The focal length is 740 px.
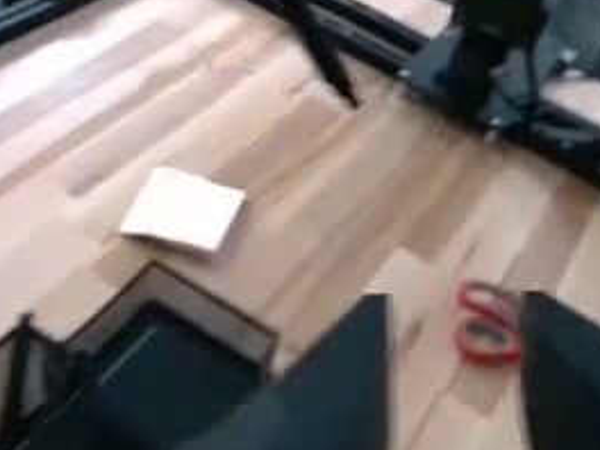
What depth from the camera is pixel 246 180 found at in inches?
25.40

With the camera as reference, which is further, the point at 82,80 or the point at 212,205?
the point at 82,80

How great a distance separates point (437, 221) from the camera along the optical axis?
644mm

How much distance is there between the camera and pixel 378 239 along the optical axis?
2.032 feet

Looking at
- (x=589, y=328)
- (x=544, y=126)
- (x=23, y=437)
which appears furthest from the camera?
(x=544, y=126)

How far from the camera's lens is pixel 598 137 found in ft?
2.29

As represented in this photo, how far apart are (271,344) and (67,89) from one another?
0.34 m

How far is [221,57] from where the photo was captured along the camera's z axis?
0.76 m

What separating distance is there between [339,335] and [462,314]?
1.670 feet

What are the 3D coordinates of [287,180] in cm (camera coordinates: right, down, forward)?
(-0.9, -3.9, 65.2)

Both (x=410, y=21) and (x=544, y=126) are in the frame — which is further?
(x=410, y=21)

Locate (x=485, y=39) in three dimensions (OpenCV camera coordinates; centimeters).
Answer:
(18.2, -18.2, 70.2)

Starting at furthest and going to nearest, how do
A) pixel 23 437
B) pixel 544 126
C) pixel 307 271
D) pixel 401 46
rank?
1. pixel 401 46
2. pixel 544 126
3. pixel 307 271
4. pixel 23 437

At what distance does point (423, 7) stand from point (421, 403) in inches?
21.18

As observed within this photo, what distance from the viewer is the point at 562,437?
0.08m

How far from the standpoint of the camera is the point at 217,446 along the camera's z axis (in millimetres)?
65

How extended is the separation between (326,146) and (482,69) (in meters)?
0.18

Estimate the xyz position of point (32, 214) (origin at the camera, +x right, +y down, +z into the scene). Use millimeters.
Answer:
(-199, -8, 587)

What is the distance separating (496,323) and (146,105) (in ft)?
1.21

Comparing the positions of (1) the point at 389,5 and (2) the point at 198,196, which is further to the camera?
(1) the point at 389,5

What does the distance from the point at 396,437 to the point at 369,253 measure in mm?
162

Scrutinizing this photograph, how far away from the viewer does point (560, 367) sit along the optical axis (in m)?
0.08

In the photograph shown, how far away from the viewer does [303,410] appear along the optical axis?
0.07 meters
